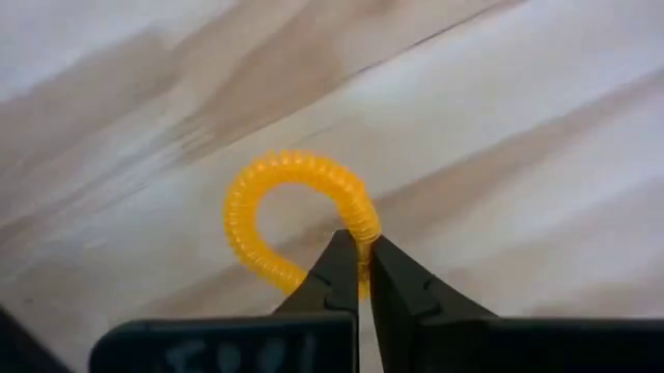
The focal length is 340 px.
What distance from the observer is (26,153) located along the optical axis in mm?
112

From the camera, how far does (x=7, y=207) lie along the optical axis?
0.119 m

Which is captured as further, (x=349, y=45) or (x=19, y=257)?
(x=19, y=257)

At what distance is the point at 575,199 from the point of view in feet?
0.445

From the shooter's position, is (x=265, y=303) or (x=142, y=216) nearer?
(x=142, y=216)

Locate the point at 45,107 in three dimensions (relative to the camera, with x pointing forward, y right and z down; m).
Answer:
(0.106, -0.093, -0.027)

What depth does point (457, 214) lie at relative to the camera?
5.28 inches

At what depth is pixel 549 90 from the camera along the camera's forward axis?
11.7cm

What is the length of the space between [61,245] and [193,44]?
0.302ft

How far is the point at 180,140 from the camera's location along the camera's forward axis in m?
0.114

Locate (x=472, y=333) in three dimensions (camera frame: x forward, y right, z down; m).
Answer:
(0.042, 0.017, 0.018)

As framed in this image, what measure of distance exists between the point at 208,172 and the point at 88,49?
5.1 centimetres

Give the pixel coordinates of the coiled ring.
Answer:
(362,230)

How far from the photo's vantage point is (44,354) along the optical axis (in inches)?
5.32

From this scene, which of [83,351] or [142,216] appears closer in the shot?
[142,216]

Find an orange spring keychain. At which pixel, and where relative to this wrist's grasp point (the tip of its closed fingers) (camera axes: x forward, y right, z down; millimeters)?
[272,211], offset (17, -34, -11)

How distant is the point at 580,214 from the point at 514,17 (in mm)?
86

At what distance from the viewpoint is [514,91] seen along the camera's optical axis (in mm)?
116

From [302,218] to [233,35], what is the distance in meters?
0.067
